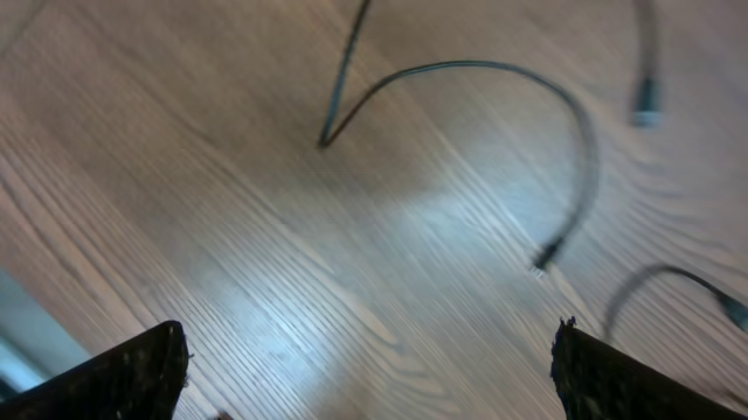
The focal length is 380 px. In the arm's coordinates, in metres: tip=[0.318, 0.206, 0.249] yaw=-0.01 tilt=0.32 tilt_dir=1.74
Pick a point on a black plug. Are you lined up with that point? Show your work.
Black plug: pixel (645, 116)
Where the gripper would land: (391, 208)
Offset right in the image ≈ 0.215 m
Offset up in the image ≈ 0.084 m
Image right, in the arm's axes = (cos(yaw), sin(yaw)) = (cos(-0.01), sin(-0.01)) = (1.000, -0.010)
Image up, in the arm's axes = (-sin(yaw), cos(yaw)) = (0.010, 1.000)
Move = offset right * image right + offset up * image up = 0.215 * (1.000, -0.010) + 0.084 * (0.010, 1.000) = (0.216, 0.082) m
New position = tip + move = (0.318, 0.206) + (0.216, 0.082) = (0.534, 0.288) m
Length of the move = sqrt(0.216^2 + 0.082^2) = 0.231 m
Lined up (within 0.02 m)? 0.231 >= 0.02, so no
